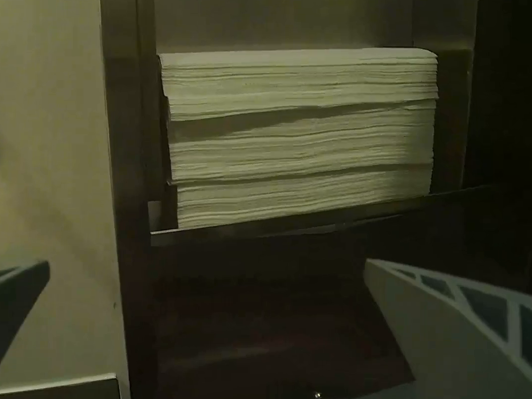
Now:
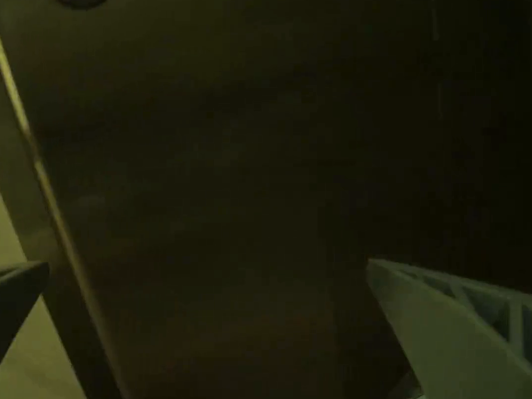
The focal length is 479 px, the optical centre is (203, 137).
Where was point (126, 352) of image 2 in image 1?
[170, 245]
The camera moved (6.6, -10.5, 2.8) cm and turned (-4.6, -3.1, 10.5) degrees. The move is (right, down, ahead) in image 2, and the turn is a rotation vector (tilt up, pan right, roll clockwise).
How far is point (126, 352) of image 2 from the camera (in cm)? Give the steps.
In image 1: (170, 245)
Lens distortion: small
With the camera's turn undone = (170, 245) rotated by (4.6, 3.1, -10.5) degrees = (213, 207)
Shift in y = 207 - 352 = -145 px
Pixels from centre = 207 - 137 = 70 px
Depth = (focal length · move down - pixels from centre · move ahead) / shift = (479 · (-10.5) - 70 · 2.8) / (-145) = (-5029.5 - 196) / (-145) = -5225.5 / (-145) = 36.0 cm
